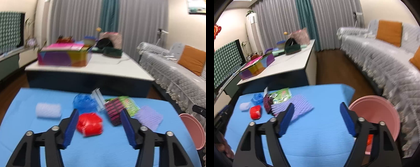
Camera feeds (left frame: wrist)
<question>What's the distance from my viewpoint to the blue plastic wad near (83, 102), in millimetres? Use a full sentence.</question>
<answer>The blue plastic wad near (83, 102) sits 272 mm from the camera.</answer>
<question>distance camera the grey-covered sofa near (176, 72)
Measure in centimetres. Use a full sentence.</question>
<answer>Measured from the camera, the grey-covered sofa near (176, 72) is 71.3 cm away.</answer>
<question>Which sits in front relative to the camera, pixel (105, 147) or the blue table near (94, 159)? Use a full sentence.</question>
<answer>Between pixel (105, 147) and the blue table near (94, 159), the one closer to the camera is the blue table near (94, 159).</answer>
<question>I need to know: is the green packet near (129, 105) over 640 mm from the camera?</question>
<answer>No</answer>
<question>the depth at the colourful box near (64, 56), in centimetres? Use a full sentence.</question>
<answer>Seen from the camera, the colourful box near (64, 56) lies at a depth of 34.3 cm.</answer>
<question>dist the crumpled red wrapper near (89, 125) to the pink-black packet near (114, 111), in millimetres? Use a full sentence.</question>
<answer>The 3D distance between the crumpled red wrapper near (89, 125) and the pink-black packet near (114, 111) comes to 86 mm.</answer>
